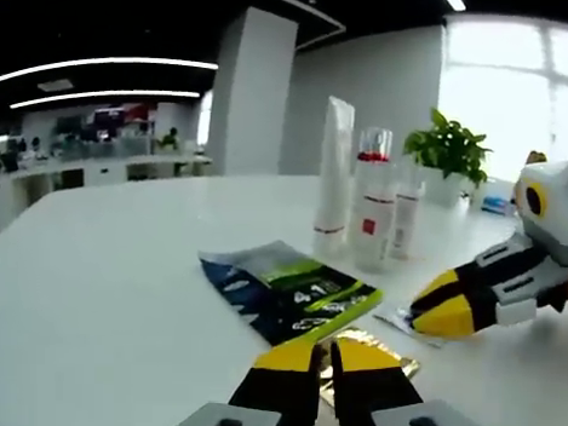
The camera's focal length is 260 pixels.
<question>how far away is the spot at pixel (469, 357) from the camera in this shot</question>
<answer>About 5.0 inches.</answer>
<question>Distance of the spot at pixel (469, 357) relative to the spot at pixel (429, 84)?</question>
<answer>I get 106.0 inches.</answer>
<question>Depth to the spot at pixel (505, 104), please.</question>
<answer>Its depth is about 58.0 inches.</answer>
<question>Who's closer to the camera, the spot at pixel (349, 87) or the spot at pixel (429, 84)?</question>
<answer>The spot at pixel (429, 84), it seems.</answer>
